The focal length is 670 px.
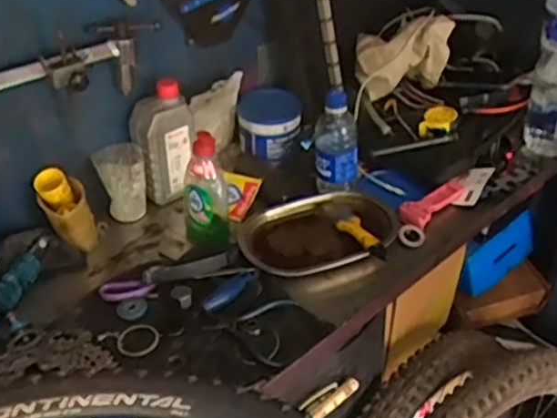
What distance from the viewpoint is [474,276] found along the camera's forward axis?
1.30 m

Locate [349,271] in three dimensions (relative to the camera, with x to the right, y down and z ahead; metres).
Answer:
(0.097, 0.085, 0.901)

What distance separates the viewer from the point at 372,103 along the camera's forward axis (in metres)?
1.18

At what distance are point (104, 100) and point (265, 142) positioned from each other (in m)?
0.27

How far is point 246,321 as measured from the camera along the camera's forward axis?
807 mm

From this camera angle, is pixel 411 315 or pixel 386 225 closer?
pixel 386 225

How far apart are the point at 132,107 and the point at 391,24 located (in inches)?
20.87

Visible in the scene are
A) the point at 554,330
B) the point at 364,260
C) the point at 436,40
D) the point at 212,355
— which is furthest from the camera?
the point at 554,330

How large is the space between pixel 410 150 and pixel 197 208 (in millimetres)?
342

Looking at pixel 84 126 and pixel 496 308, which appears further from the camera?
pixel 496 308

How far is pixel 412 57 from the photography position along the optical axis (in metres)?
1.13

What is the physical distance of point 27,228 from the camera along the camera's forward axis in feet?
3.01

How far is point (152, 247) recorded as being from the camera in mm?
948

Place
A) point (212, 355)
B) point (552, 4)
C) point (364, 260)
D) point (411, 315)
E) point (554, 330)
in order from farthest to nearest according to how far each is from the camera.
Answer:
1. point (554, 330)
2. point (411, 315)
3. point (552, 4)
4. point (364, 260)
5. point (212, 355)

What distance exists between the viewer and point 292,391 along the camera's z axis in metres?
0.80

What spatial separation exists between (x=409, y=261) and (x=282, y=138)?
307mm

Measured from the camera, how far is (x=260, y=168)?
3.641ft

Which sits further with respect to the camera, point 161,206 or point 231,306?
point 161,206

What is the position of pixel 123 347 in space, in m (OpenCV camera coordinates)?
(-0.183, 0.163, 0.793)

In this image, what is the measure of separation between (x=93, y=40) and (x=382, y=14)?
0.57 meters

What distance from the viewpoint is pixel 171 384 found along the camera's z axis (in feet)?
2.12

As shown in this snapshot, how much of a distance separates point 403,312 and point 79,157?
0.65m

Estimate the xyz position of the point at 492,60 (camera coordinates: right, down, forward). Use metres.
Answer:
(0.388, -0.269, 1.209)
